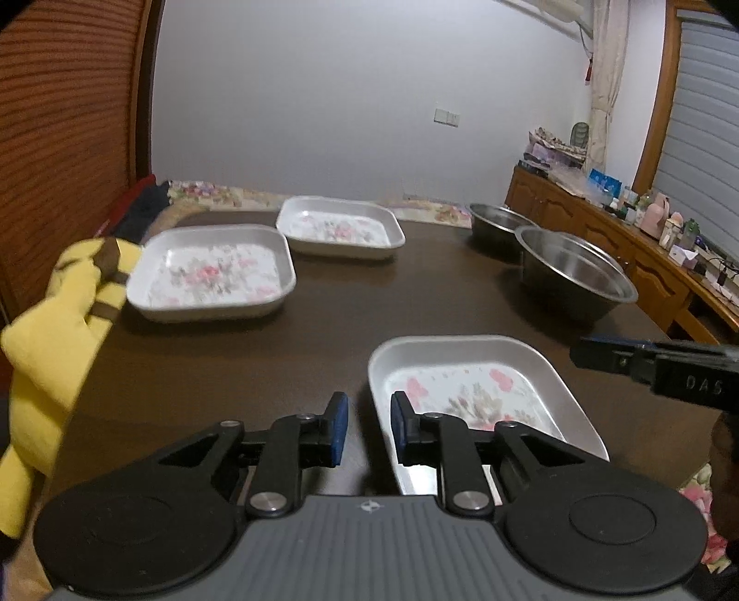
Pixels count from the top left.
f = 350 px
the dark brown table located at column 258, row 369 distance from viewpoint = 22.5 centimeters
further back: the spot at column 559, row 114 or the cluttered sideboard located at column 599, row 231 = the spot at column 559, row 114
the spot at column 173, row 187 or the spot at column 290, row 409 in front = the spot at column 290, row 409
